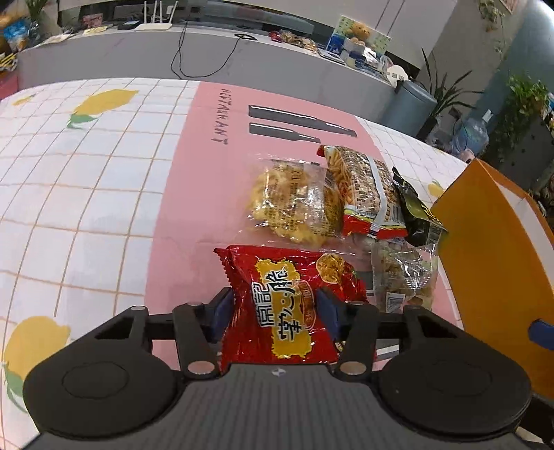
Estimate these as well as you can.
By my estimate, the surface at [265, 359] is 0.117 meters from the camera.
The surface at [399, 85] sits 1.229 meters from the camera.
Between the surface at [476, 240] and the surface at [265, 359], the distance is 0.246 meters.
The real-world distance between the surface at [347, 213] and the surface at [399, 85] is approximately 1.490 meters.
The camera is separated from the surface at [476, 240] by 0.216 meters.
As the crow flies, the surface at [180, 45] to the surface at [293, 206] is 1.291 meters.
Measured from the camera, the farther of the surface at [180, 45] and the surface at [105, 308] is the surface at [180, 45].
The distance between the camera and the surface at [347, 213] comes out to 0.195 meters.
